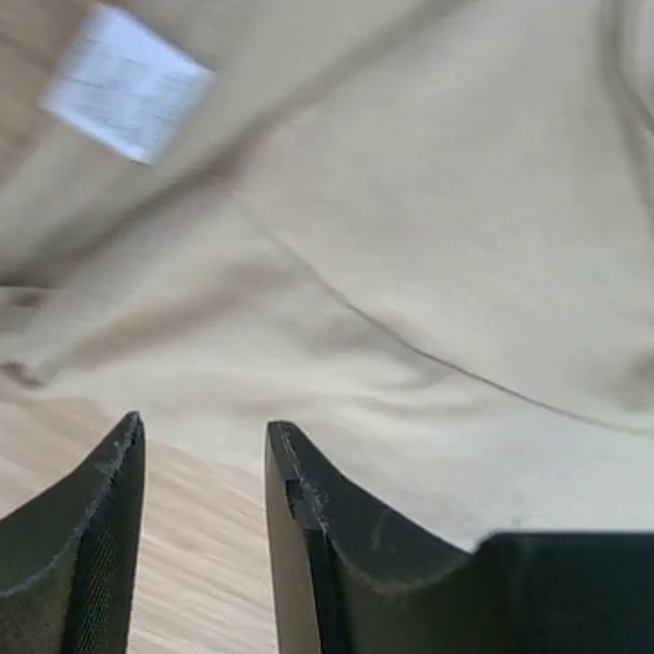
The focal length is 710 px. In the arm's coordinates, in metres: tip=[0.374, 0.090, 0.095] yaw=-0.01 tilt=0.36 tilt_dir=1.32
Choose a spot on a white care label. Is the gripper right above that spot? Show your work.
White care label: pixel (125, 87)
Spot straight below the gripper: (187, 271)
Error right in the image ≈ -0.016 m
Error up in the image ≈ 0.055 m
Image right, in the arm's axes = (cos(yaw), sin(yaw)) = (cos(-0.01), sin(-0.01)) = (1.000, -0.010)
Image up, in the arm's axes = (-sin(yaw), cos(yaw)) = (0.010, 1.000)
Move = error right × image right + error up × image up = -0.016 × (1.000, -0.010) + 0.055 × (0.010, 1.000) = (-0.015, 0.055) m
Target = tip + move = (0.374, 0.090) + (-0.015, 0.055) = (0.359, 0.145) m
Length of the move = √((-0.015)² + 0.055²) = 0.057 m
Lined up (within 0.02 m)? 0.057 ≥ 0.02, so no
